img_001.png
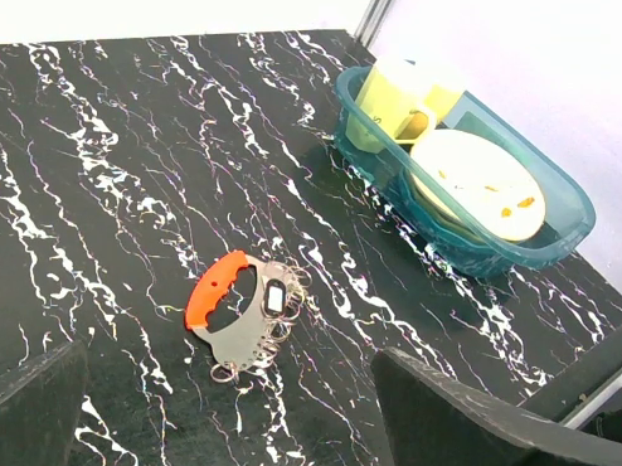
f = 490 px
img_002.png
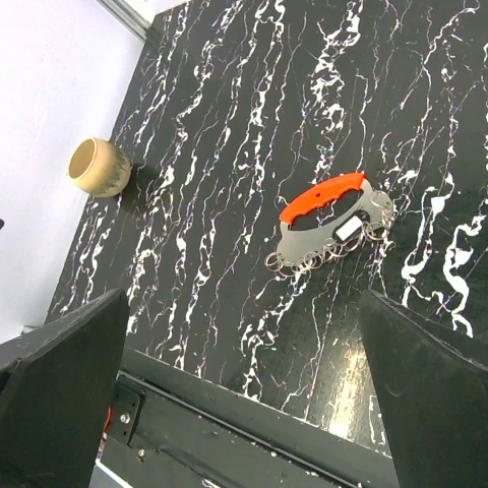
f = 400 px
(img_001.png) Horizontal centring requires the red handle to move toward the right.
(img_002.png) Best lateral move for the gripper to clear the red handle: left.
